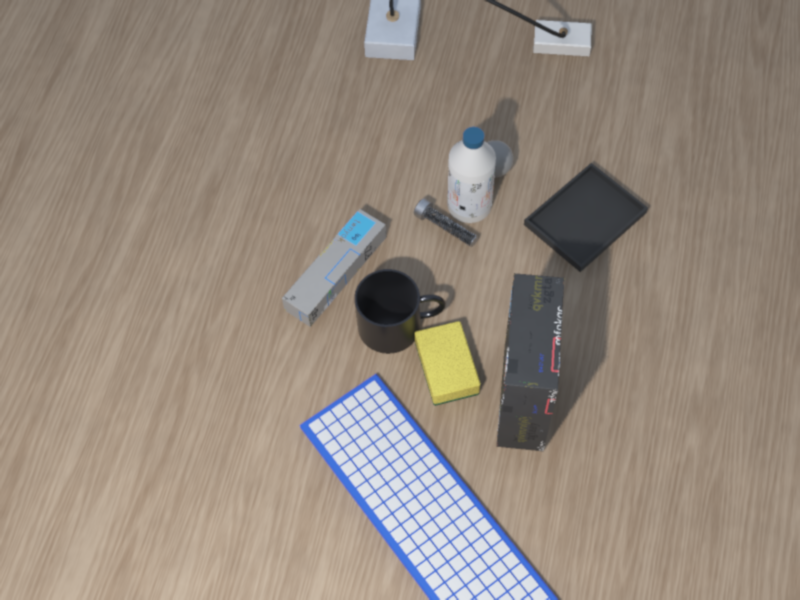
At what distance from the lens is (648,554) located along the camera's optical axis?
1538 millimetres

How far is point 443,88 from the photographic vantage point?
75.13 inches

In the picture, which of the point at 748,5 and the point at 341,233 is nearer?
the point at 341,233

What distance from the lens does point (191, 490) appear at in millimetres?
1593

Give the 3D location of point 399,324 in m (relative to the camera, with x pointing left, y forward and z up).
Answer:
(0.001, 1.611, -0.033)

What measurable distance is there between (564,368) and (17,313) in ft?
2.621

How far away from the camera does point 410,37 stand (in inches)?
75.23

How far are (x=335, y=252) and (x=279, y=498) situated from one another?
0.369 m

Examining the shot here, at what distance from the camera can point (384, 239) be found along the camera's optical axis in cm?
177.3

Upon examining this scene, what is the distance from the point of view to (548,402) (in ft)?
4.799

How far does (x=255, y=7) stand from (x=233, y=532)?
91.4 cm

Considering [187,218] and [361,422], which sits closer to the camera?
[361,422]

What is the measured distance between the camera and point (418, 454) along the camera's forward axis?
1.595 meters

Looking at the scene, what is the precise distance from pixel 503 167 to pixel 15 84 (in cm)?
81.4

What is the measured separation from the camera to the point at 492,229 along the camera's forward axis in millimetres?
1779

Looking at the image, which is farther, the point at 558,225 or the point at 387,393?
the point at 558,225

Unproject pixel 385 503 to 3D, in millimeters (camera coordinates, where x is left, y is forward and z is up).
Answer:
(19, 1564, -270)
